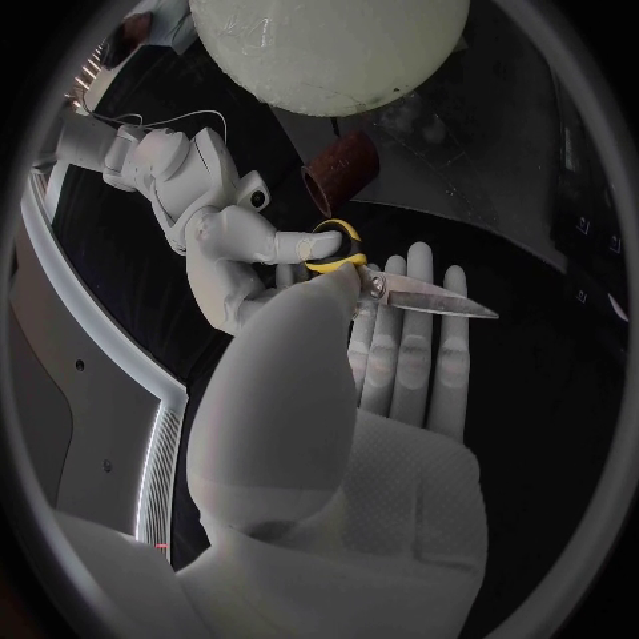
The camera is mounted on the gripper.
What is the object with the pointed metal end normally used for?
It is used for cutting things such as paper.
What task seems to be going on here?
Handing scissors between two robot hands.
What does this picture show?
A wrist camera view of a pale robot hand and another robot arm with a pair of yellow and black handled scissors between them, near a brown cylinder and a large pale rounded object on a dark surface.
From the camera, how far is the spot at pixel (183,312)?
108.9 cm
